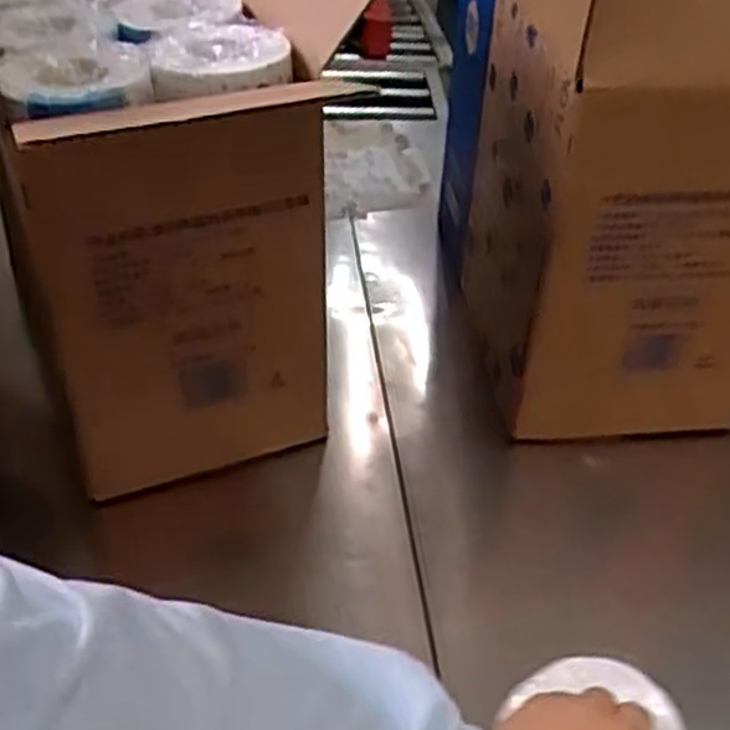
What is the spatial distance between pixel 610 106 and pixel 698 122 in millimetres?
64

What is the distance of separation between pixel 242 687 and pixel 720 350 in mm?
609

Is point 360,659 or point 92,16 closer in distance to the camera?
point 360,659

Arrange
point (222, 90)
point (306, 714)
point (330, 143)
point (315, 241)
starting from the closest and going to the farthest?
point (306, 714)
point (222, 90)
point (315, 241)
point (330, 143)

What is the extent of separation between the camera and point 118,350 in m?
0.685

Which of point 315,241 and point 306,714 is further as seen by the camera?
point 315,241

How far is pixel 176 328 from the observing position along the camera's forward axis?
0.689 m

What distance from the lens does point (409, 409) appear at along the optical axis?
90.8 cm

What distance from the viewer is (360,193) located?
4.002 ft

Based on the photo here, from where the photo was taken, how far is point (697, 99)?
24.71 inches

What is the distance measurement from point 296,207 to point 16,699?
1.534ft

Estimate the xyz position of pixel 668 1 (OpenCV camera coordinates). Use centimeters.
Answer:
(23.0, -27.5, 70.1)

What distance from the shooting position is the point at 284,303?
717 millimetres

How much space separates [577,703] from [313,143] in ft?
1.256

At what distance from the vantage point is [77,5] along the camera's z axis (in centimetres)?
68.1

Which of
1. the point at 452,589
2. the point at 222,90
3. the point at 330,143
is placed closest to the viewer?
the point at 222,90

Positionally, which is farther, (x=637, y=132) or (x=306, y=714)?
(x=637, y=132)

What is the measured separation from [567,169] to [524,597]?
42.6cm

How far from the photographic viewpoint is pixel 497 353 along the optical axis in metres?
0.851

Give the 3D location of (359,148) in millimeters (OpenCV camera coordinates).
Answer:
(-7, -293, 1260)

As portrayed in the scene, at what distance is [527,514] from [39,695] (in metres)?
0.663

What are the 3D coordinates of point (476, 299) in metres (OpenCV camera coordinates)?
(0.109, -0.065, 0.927)

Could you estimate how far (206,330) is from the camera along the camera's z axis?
702mm
